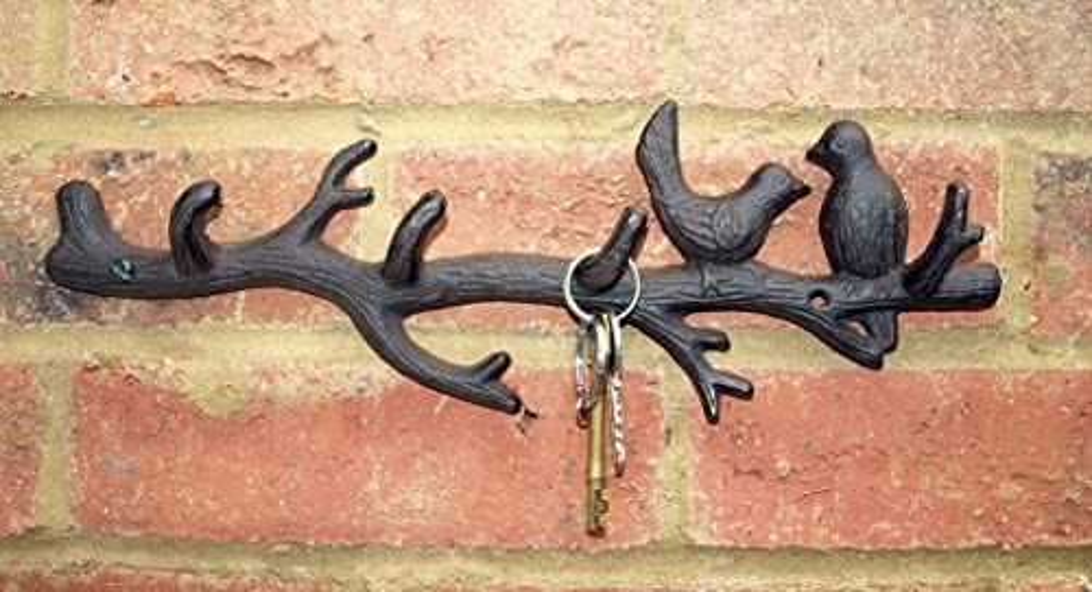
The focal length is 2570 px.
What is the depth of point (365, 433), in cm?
91.6
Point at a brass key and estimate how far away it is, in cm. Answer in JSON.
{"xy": [595, 416], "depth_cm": 89.0}
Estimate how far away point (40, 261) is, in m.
0.928
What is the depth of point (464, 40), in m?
0.929
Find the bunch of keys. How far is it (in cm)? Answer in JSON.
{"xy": [599, 392], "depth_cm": 89.0}
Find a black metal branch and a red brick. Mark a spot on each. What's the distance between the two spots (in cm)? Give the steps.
Black metal branch: at (505, 278), depth ≈ 90.6 cm
Red brick: at (614, 182), depth ≈ 91.9 cm
Offset across the image ≈ 5.2 cm
Depth offset = 91.9 - 90.6 = 1.3 cm
Distance = √(offset across the image² + depth offset²) = √(5.2² + 1.3²) = 5.4 cm
